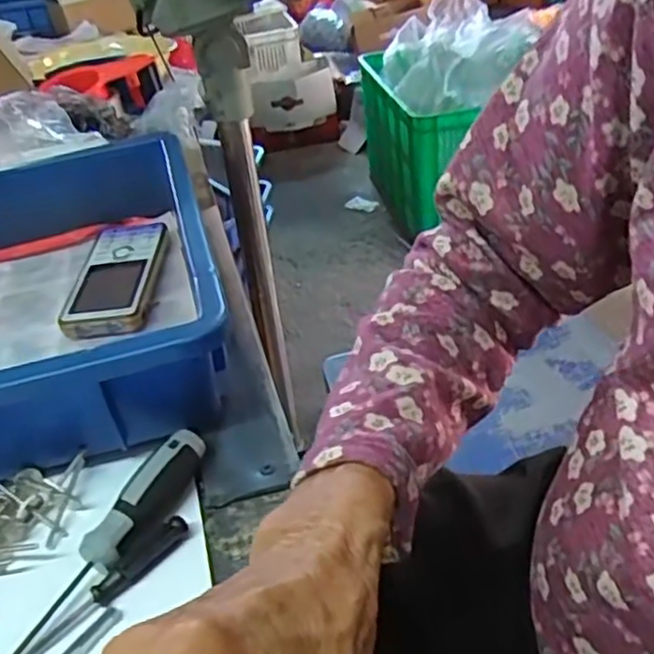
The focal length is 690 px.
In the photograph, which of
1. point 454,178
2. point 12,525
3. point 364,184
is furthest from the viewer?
point 364,184

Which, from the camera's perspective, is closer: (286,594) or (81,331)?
(286,594)

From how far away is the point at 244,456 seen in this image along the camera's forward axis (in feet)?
1.205

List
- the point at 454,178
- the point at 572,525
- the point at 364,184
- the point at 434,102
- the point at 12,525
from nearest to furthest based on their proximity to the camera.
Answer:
1. the point at 572,525
2. the point at 454,178
3. the point at 12,525
4. the point at 434,102
5. the point at 364,184

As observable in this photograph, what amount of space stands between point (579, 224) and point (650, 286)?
0.053 metres

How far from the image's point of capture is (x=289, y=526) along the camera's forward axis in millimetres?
237

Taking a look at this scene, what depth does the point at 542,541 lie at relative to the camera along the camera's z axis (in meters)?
0.296

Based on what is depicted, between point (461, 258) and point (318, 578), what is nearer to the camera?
point (318, 578)

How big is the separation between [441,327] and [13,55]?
28.37 inches

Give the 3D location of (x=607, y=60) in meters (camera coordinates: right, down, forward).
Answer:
(0.095, -0.090, 0.233)

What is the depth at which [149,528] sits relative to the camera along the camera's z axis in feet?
1.072

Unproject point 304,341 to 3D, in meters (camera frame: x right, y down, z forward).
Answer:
(-0.052, 0.033, 1.620)

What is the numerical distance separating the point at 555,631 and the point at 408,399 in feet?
0.361

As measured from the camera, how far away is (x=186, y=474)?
348 mm

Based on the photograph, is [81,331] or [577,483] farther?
[81,331]

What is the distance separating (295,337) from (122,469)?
125.5 centimetres

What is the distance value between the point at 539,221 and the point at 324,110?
262.8cm

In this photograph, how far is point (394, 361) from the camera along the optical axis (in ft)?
0.961

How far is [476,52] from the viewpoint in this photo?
6.777 feet

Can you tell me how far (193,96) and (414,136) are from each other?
0.993 metres

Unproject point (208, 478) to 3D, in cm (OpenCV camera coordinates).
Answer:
(-6.1, 7.8, 35.6)

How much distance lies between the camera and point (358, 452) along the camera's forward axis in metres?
0.254

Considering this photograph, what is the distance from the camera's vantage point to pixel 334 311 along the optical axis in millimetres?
1751
